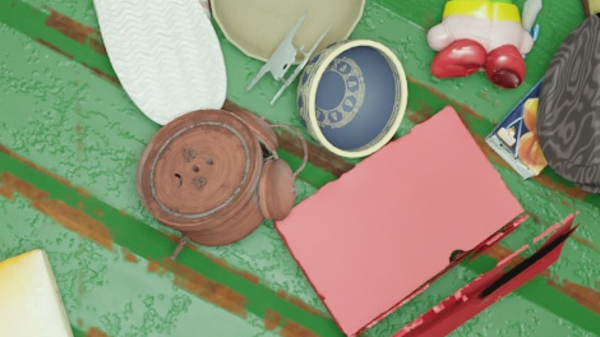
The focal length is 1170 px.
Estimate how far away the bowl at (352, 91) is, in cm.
113.2
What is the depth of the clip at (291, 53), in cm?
111.8
